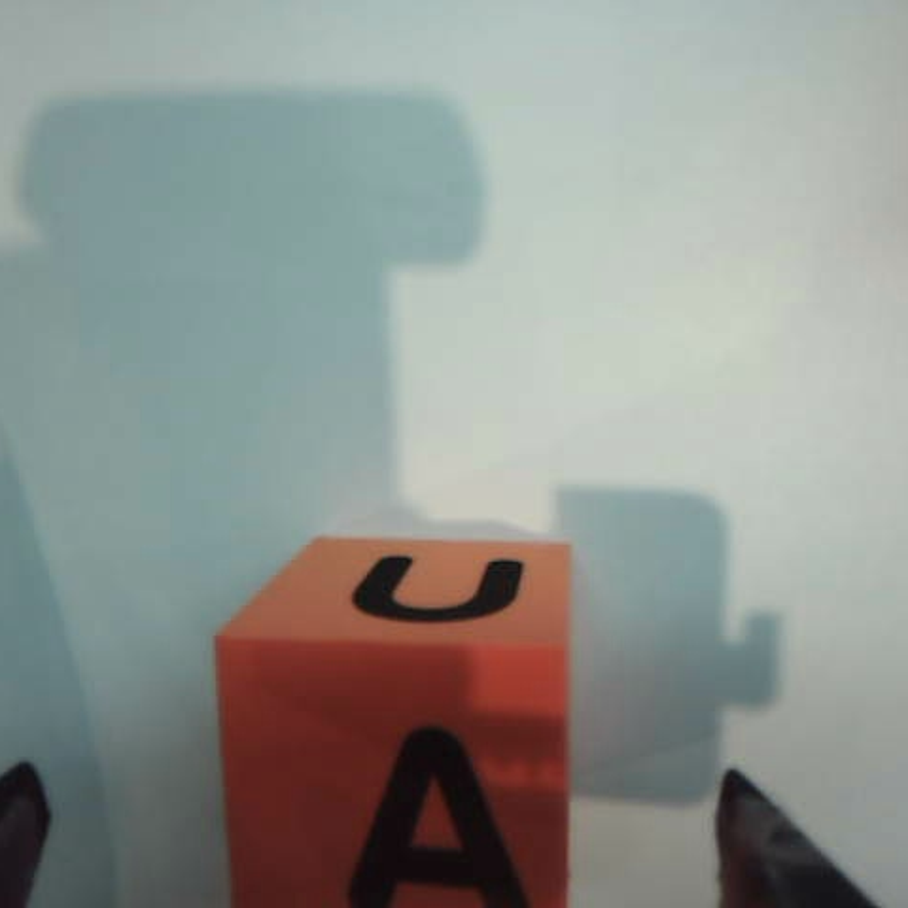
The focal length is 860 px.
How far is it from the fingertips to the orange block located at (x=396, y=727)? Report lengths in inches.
1.1
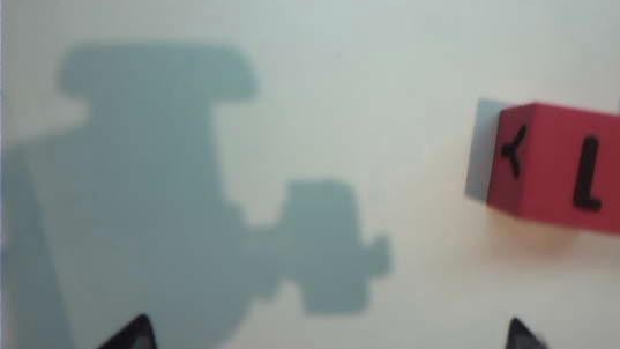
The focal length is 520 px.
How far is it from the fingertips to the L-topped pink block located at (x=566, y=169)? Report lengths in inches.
5.8
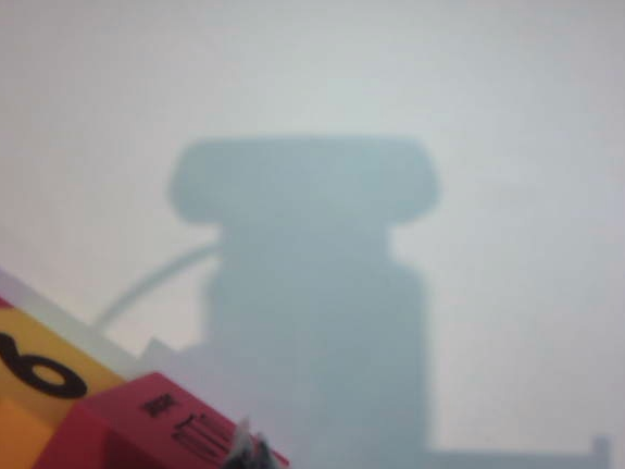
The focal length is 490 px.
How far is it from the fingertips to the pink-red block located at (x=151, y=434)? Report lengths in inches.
1.2
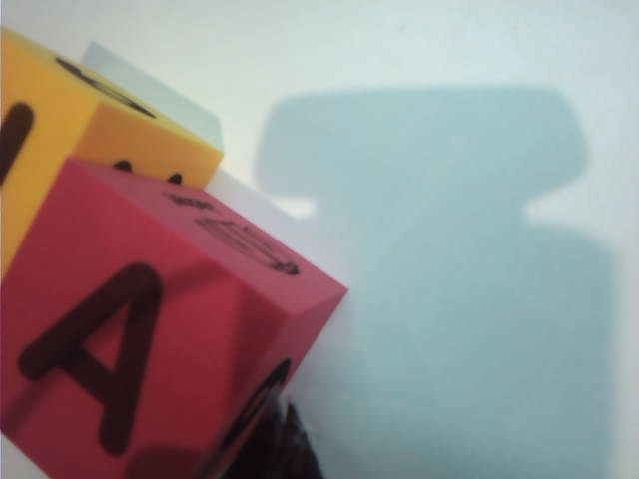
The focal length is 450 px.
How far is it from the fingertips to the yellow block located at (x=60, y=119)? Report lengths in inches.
2.8
